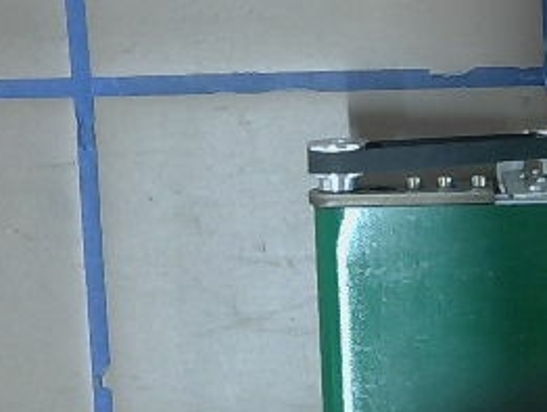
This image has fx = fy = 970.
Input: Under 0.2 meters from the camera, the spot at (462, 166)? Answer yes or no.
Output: no
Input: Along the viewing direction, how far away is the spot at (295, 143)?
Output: around 496 millimeters
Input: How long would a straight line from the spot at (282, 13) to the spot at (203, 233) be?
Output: around 121 millimeters
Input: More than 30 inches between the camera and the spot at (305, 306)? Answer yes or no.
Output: no
